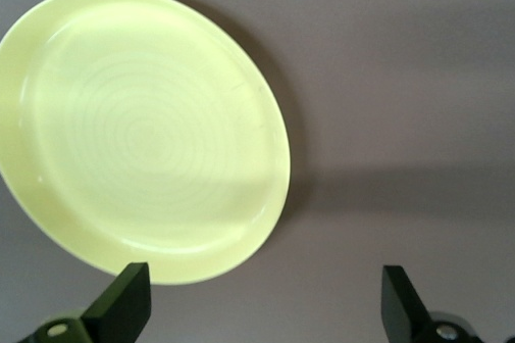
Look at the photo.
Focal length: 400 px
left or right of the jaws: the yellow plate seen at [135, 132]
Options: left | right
left

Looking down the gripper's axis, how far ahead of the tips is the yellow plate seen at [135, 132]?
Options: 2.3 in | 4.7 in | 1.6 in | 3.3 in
3.3 in

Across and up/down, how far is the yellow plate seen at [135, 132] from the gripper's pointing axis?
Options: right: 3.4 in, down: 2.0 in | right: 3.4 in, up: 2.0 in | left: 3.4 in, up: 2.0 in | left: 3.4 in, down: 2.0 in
left: 3.4 in, up: 2.0 in

